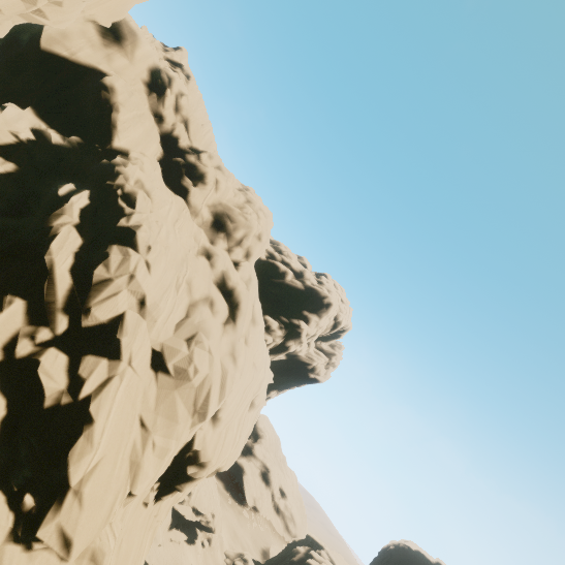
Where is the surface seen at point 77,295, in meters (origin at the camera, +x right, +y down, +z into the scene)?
(-9.82, 0.62, 15.38)

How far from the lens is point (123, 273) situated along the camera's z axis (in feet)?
55.4

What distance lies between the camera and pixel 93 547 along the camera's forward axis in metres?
12.3

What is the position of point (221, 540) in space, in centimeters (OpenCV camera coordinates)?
(-1360, 5603, 7277)

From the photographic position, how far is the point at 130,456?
14.6m

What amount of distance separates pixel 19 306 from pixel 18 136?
11084 mm

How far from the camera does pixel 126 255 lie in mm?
17321

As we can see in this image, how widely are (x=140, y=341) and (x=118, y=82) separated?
66.3ft

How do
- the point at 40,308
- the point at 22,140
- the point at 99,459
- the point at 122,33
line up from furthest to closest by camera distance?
1. the point at 122,33
2. the point at 22,140
3. the point at 40,308
4. the point at 99,459

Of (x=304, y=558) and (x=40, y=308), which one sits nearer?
(x=40, y=308)

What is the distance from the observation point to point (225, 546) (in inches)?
2900

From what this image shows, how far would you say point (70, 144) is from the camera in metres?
21.0

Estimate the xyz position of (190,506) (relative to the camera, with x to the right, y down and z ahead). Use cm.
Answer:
(-1636, 3913, 5818)

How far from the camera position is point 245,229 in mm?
30462

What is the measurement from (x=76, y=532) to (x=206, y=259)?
55.6ft

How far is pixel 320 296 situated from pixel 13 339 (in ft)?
118

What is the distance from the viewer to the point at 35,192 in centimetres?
1734

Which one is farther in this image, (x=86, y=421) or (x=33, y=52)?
(x=33, y=52)

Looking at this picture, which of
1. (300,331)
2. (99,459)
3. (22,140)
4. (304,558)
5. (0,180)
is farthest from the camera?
(304,558)

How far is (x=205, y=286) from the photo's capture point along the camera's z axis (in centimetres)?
2273

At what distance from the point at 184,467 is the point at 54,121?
24156mm

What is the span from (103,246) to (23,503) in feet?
37.2

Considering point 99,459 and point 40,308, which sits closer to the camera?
point 99,459
